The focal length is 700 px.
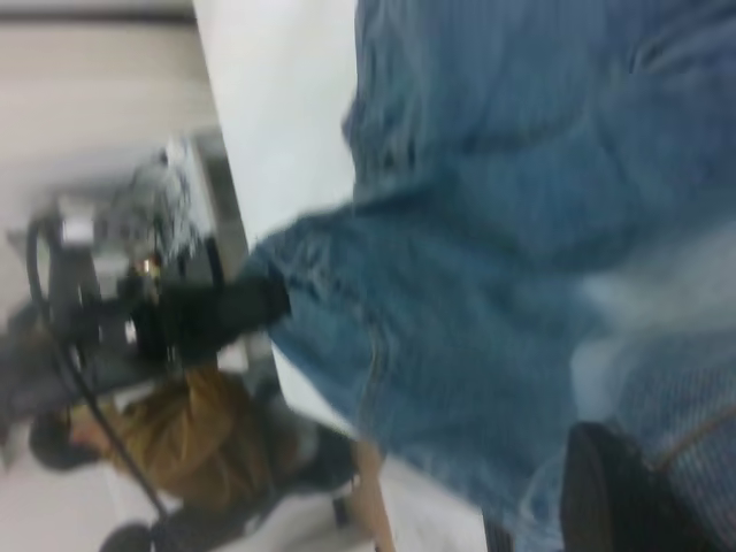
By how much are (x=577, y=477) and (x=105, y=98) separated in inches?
38.07

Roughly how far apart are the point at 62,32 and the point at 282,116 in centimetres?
41.1

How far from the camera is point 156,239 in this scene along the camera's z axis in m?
2.31

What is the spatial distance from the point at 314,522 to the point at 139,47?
276.1 cm

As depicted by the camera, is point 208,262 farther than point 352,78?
Yes

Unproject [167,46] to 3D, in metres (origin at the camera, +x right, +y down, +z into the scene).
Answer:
(-0.277, -0.336, 1.006)

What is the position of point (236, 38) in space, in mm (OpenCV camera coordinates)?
(-141, -275, 794)

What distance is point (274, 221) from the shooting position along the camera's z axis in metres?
0.84

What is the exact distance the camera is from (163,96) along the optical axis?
100.1cm

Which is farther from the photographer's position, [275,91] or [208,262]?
[208,262]

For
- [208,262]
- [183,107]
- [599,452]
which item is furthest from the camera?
[208,262]

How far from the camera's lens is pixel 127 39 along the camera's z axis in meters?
0.98

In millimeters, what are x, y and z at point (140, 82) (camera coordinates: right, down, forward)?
(-304, -276, 973)

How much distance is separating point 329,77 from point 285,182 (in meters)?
0.19

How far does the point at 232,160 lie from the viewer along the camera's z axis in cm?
93.3

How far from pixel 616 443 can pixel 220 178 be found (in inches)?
64.75

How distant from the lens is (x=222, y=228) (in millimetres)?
1681

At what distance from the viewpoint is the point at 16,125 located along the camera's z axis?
0.92m

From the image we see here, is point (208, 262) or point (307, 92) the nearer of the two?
point (307, 92)

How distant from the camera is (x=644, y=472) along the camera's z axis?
0.10 metres

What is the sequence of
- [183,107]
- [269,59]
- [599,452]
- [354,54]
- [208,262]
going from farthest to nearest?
[208,262] → [183,107] → [269,59] → [354,54] → [599,452]

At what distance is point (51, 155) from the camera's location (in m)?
1.02
